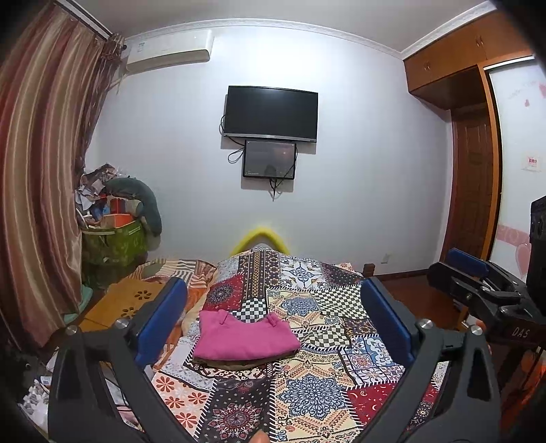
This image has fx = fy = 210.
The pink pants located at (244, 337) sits 45.6 centimetres from the camera.
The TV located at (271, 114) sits 148.5 centimetres from the camera.
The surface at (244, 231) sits 171.5 centimetres from the camera.
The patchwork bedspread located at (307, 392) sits 29.9 centimetres from the camera.
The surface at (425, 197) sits 182.6 centimetres from the camera.
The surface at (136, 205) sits 138.1 centimetres from the camera.
